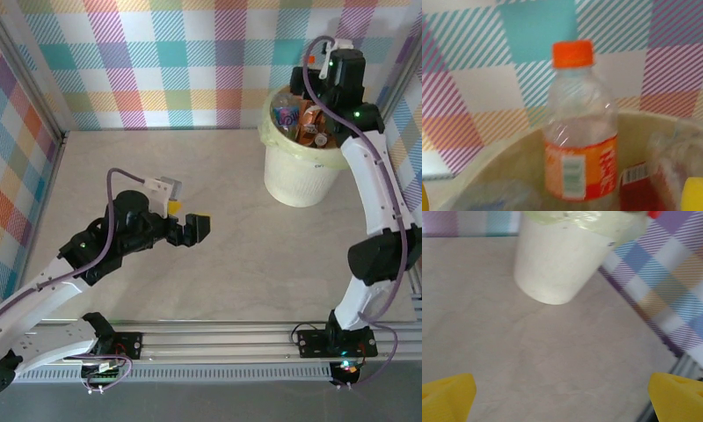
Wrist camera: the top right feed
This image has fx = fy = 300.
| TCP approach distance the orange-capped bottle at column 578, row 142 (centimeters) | 9.7 |
